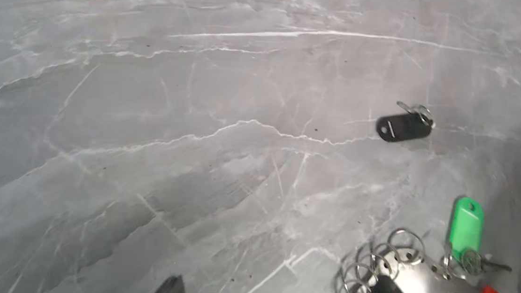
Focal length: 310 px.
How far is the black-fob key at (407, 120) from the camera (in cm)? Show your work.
Physical span: about 4.8 cm
Endpoints: (376, 125), (429, 117)
Span in pixels = sqrt((429 - 376)^2 + (125 - 117)^2) = 54 px
Distance from the camera = focal length * physical span / span in pixels = 310 * 4.8 / 54 = 27.6 cm
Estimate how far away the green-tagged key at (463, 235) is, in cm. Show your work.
Physical span: about 4.6 cm
Endpoints: (460, 260), (470, 198)
Span in pixels = sqrt((470 - 460)^2 + (260 - 198)^2) = 63 px
Distance from the camera = focal length * physical span / span in pixels = 310 * 4.6 / 63 = 22.6 cm
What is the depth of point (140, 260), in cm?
20.8
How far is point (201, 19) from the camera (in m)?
0.308
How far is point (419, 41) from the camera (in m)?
0.326
